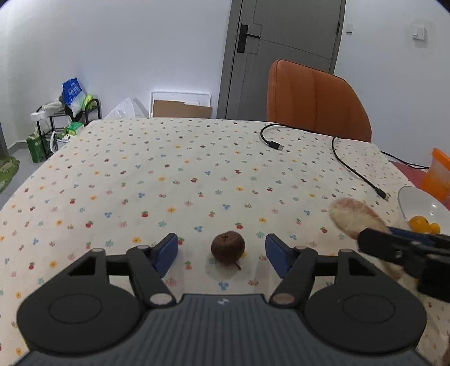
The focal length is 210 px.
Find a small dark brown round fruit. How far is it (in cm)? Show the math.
Location: (228, 245)
Edges: (217, 260), (239, 233)
Apparent span = sqrt((239 - 217)^2 + (260 - 233)^2) = 35 px
True span ≈ 2.6 cm
Distance from the camera = focal length * true span / apparent span = 210 * 2.6 / 35 = 15.6 cm
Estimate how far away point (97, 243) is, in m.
0.149
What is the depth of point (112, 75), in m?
1.284
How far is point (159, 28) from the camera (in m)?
1.122
